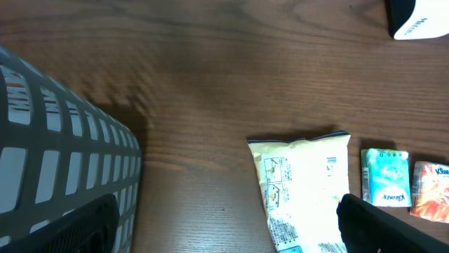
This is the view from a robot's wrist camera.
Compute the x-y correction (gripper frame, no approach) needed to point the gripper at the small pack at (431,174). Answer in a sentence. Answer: Move the gripper 10.5 in to the right and 4.5 in down.
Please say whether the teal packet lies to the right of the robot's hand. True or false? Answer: true
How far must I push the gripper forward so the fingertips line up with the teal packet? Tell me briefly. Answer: Approx. 6.2 in.
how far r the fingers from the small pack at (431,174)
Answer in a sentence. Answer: The small pack at (431,174) is 13.2 in away.
